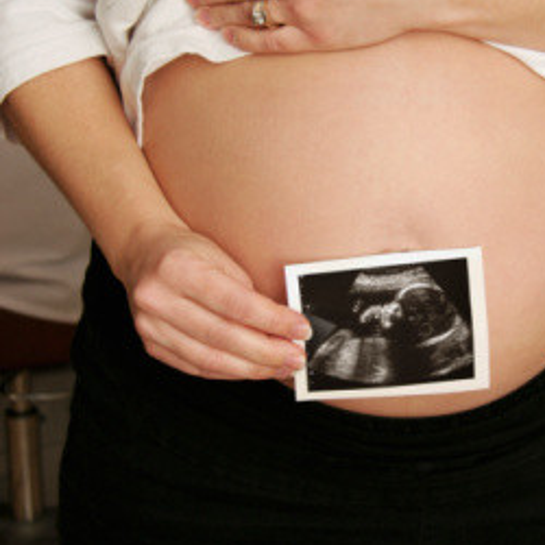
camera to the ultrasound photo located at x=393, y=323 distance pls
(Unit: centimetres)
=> The depth is 100.9 centimetres.
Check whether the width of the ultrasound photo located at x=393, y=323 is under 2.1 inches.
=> No
